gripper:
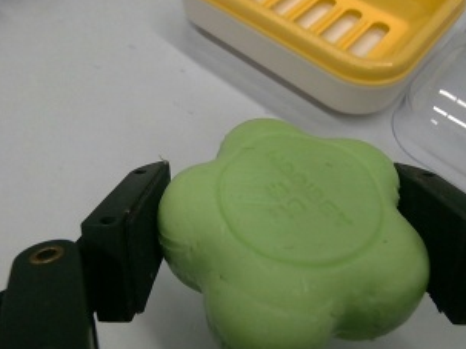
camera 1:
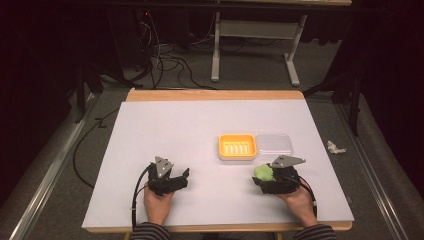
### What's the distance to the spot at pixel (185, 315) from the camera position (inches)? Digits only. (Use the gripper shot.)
4.9

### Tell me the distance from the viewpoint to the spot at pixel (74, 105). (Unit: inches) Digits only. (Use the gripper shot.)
6.9

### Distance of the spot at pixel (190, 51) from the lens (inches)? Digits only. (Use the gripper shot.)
7.4

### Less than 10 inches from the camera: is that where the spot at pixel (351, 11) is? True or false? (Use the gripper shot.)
True

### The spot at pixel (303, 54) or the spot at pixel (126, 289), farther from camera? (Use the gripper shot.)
spot at pixel (303, 54)

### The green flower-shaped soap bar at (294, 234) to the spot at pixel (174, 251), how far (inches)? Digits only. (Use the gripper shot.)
1.1

